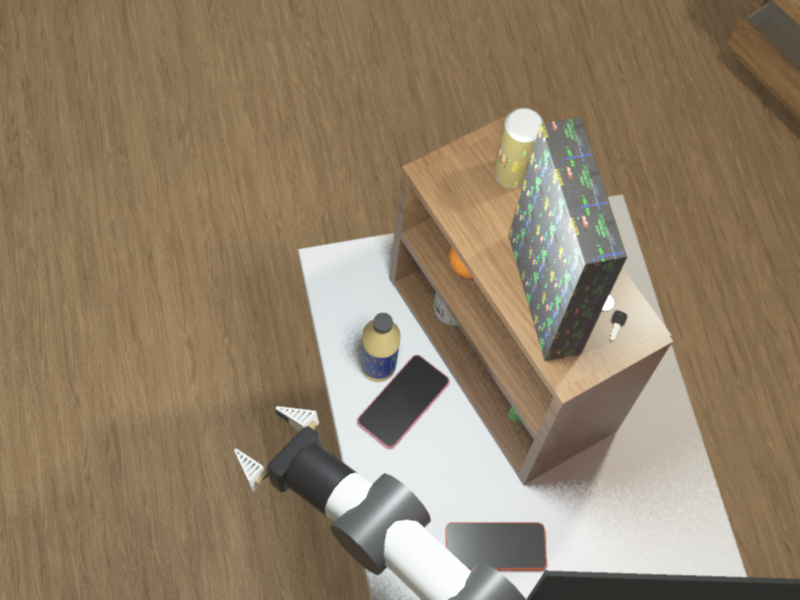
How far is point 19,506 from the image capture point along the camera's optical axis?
2.83 m

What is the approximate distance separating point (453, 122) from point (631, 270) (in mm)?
1072

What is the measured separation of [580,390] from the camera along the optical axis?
1.82 metres

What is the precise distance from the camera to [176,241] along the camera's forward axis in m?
3.10

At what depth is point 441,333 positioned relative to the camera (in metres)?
2.23

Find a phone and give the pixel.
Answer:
[403,401]

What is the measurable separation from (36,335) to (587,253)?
1749mm

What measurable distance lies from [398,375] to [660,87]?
1478 millimetres

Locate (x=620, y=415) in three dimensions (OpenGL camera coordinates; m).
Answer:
(0.340, -0.178, -2.095)

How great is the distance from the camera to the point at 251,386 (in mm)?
2969

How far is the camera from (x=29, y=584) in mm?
2762

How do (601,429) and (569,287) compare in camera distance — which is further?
(601,429)

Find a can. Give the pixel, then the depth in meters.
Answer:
[516,146], 1.837 meters

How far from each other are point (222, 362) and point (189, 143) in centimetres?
56.5

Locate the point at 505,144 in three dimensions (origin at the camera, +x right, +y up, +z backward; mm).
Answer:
(144, 212, -1853)

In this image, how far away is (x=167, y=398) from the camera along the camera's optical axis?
2946mm

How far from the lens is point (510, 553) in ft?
6.85

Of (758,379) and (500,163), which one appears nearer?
(500,163)

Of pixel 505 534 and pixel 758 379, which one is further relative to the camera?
pixel 758 379
